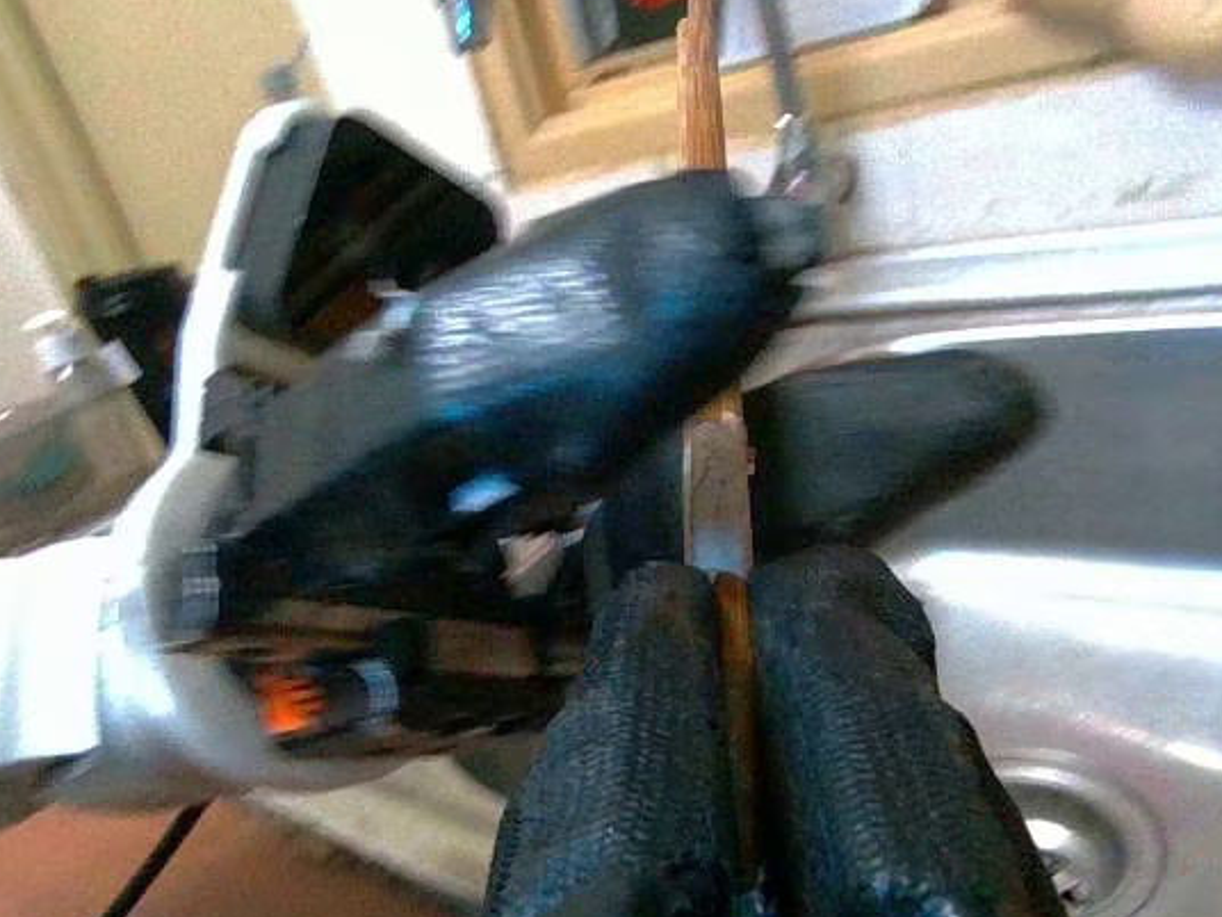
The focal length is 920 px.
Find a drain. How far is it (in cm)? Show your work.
Position in the image: (1100, 842)
Endpoints: (1055, 756), (1134, 911)
Span in the image = √((1134 - 1055)² + (911 - 756)²) = 174 px
True span ≈ 7.5 cm
Distance from the camera = focal length · true span / span in the image = 920 · 7.5 / 174 = 39.7 cm
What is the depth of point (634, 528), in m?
0.15
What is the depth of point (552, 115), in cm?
74.6
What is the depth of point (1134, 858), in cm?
37.3
